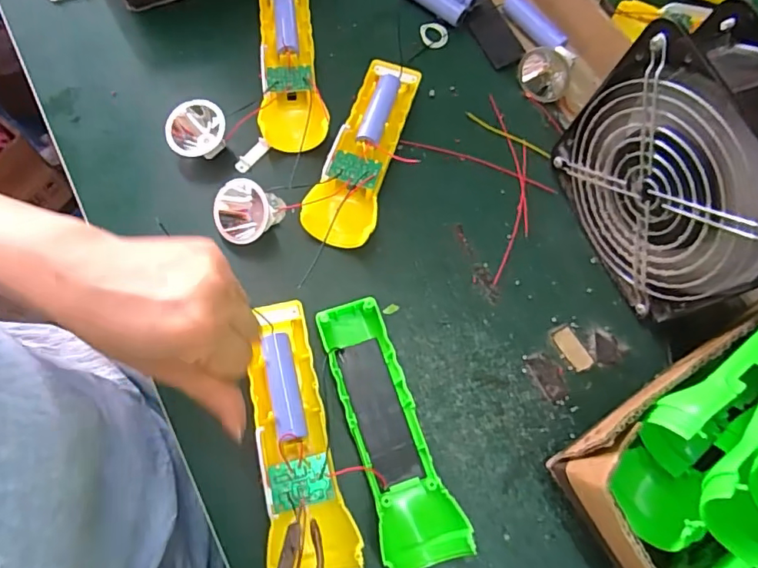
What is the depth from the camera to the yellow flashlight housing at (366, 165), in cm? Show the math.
Edge pixels: (386, 61), (328, 246)
Actual span parallel to the image plane ~ 14.8 cm
Apparent span = sqrt((386 - 328)**2 + (246 - 61)**2) = 194 px
Focal length ~ 520 px
Depth = focal length * actual span / apparent span = 520 * 14.8 / 194 = 39.7 cm
